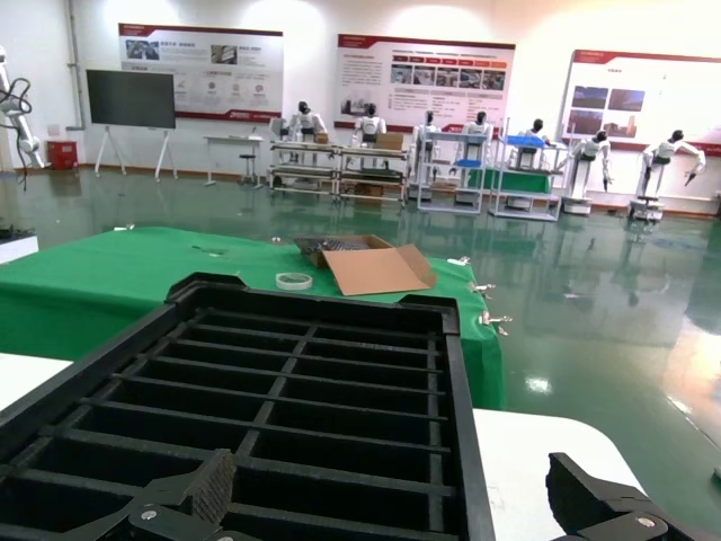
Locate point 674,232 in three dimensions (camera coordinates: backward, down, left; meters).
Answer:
(-5.879, -0.547, -4.191)

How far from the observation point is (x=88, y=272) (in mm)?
1066

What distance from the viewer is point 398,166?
6.454 m

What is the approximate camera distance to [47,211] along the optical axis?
450.2cm

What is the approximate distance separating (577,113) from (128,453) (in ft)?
22.983

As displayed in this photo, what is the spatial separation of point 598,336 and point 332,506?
10.551ft

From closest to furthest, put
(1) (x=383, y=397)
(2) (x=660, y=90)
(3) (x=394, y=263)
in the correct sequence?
(1) (x=383, y=397) < (3) (x=394, y=263) < (2) (x=660, y=90)

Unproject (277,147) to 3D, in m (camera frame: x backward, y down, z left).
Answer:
(-6.410, -1.835, 1.238)

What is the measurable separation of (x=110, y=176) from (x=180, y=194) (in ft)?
5.269

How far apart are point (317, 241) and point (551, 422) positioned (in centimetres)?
89.6

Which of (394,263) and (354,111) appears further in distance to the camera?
(354,111)

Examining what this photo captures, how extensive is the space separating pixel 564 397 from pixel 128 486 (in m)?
2.429

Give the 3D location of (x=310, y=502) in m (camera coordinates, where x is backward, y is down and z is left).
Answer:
(-0.297, 0.155, 0.036)

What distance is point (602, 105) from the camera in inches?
237.62

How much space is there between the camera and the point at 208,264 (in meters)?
1.196

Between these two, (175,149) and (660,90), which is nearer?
(660,90)

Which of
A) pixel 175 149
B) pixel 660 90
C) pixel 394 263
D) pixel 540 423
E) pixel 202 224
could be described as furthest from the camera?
pixel 175 149

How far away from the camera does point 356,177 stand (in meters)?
6.339

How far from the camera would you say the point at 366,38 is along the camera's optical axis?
6.392 metres

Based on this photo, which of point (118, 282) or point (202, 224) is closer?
point (118, 282)

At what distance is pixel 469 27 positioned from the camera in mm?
6204

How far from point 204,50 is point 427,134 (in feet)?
11.781

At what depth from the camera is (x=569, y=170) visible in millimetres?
6017
